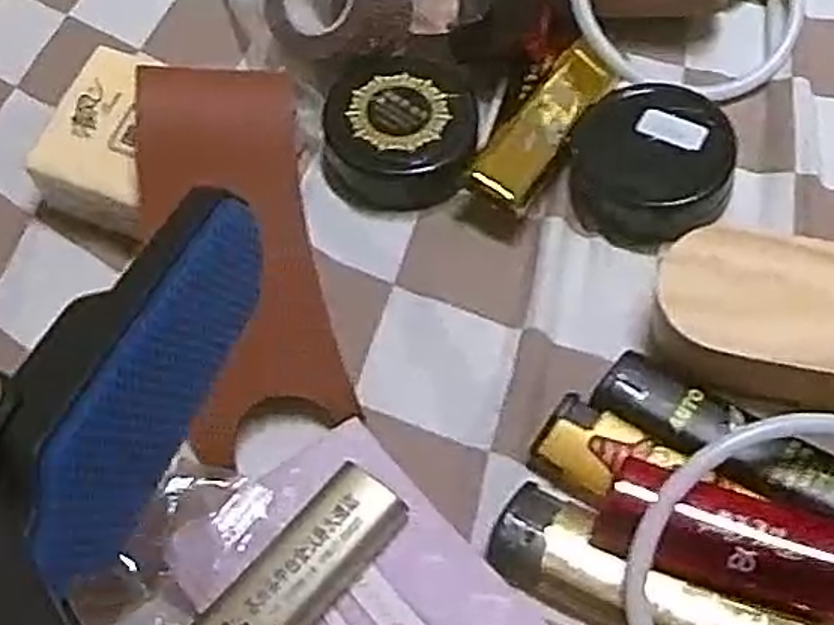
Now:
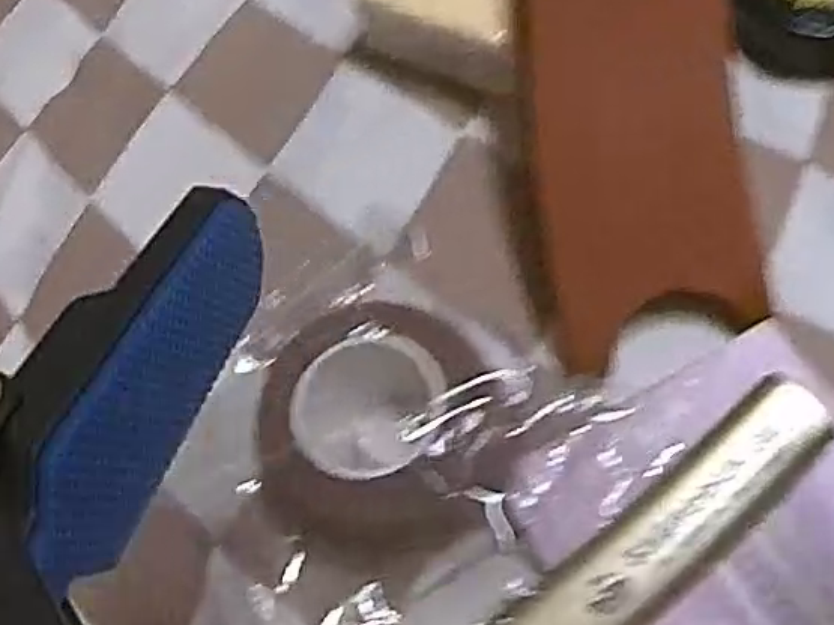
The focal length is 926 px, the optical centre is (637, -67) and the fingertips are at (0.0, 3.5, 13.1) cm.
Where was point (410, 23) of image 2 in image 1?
[69, 187]
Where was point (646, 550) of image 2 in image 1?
[260, 601]
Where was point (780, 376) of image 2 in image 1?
[353, 464]
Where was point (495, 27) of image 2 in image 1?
[130, 188]
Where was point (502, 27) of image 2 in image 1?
[134, 188]
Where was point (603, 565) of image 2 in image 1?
[231, 613]
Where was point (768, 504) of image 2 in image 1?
[357, 565]
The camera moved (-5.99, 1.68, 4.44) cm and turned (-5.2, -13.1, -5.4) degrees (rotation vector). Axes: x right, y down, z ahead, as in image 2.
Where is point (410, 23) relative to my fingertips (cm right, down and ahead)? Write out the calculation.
Same point in image 1: (69, 187)
Lens distortion: too large to triangulate
Depth ≈ 21.9 cm
Right of the camera = (x − centre x) × depth / focal length = (410 − 637) × 21.9 / 926 = -5.4 cm
Down from the camera = (y − centre y) × depth / focal length = (23 − (-67)) × 21.9 / 926 = 2.1 cm
From the fingertips = (right, down, depth) − fingertips = (-5.4, 2.1, 21.9) − (0.0, 3.5, 13.1) = (-5.4, -1.4, 8.8) cm
Between the fingers? no
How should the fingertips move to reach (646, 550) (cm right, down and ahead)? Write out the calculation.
Same point in image 1: (260, 601)
Lens distortion: too large to triangulate
Depth ≈ 13.8 cm
Right of the camera ≈ 0.2 cm
Down from the camera ≈ 11.0 cm
From the fingertips = (right, down, depth) − fingertips = (0.2, 11.0, 13.8) − (0.0, 3.5, 13.1) = (0.2, 7.5, 0.7) cm
Between the fingers? no
